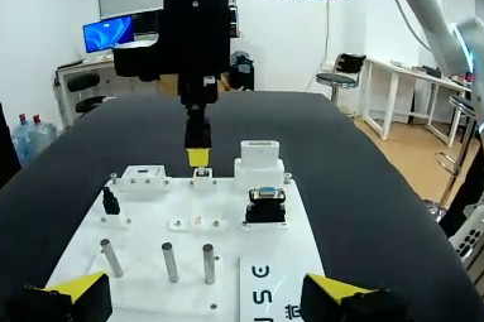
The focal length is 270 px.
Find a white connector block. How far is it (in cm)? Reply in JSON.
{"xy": [258, 167], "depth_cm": 31.1}
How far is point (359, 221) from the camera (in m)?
0.266
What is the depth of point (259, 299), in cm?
19.4
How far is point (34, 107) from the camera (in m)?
2.055
